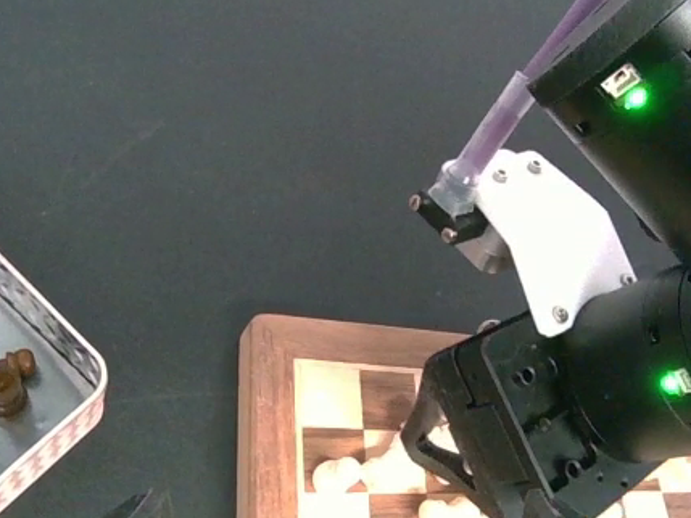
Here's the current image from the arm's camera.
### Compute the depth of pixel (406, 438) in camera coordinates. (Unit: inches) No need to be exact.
Approximately 11 in.

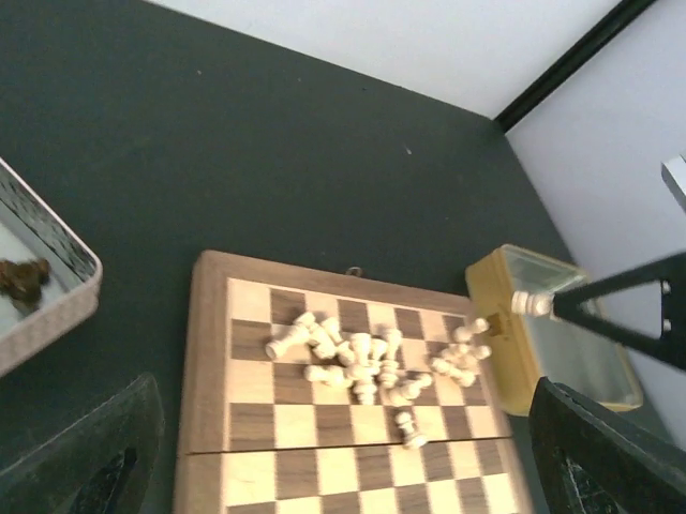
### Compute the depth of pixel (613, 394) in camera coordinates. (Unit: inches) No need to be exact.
Approximately 20 in.

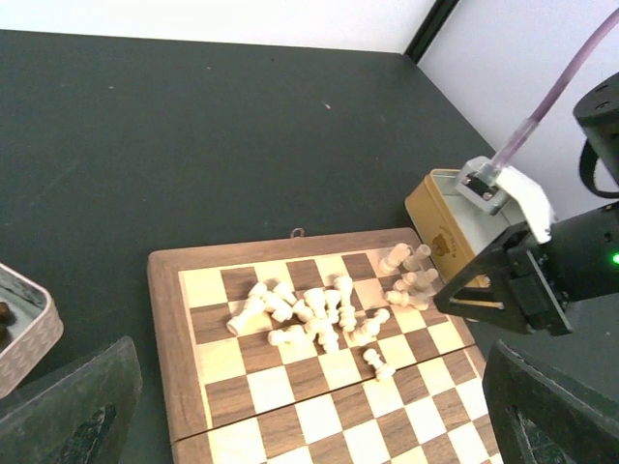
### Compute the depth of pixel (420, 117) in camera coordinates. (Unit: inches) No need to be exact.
Approximately 26 in.

